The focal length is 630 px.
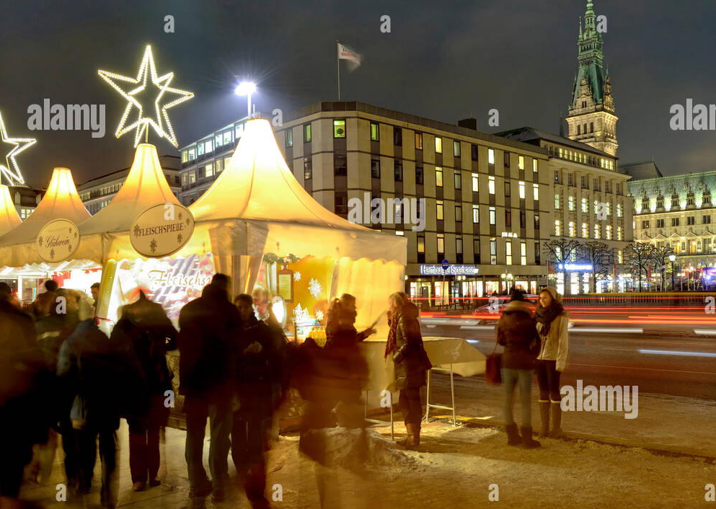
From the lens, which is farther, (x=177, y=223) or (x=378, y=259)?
(x=378, y=259)

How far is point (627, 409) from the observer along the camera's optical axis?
10.3 metres

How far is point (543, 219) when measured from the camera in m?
74.8

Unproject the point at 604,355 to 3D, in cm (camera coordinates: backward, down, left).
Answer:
(-1804, 294, -721)

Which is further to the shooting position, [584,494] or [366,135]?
[366,135]

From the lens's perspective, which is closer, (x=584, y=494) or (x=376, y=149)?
(x=584, y=494)

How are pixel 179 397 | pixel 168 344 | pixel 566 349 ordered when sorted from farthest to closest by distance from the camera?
pixel 179 397 → pixel 566 349 → pixel 168 344

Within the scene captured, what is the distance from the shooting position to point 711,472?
654 centimetres

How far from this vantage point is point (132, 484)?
6748 mm

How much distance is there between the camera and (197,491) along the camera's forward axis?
20.2ft

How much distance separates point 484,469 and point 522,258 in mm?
67134

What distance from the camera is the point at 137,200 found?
542 inches

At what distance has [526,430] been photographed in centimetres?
773

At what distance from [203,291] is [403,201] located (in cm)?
5321

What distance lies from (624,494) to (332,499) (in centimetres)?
282

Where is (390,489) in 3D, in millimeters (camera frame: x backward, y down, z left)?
(-6342, 2365, -331)

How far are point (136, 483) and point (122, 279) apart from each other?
21.0 ft

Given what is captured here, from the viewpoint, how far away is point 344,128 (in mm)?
55680

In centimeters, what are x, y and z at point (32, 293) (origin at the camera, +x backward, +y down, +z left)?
(-2018, 123, 1019)

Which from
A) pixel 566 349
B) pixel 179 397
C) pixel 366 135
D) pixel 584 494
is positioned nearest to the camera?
pixel 584 494

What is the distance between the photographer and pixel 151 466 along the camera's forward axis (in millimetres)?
6673

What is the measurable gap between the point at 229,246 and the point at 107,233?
3.32 meters

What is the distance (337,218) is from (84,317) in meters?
6.26
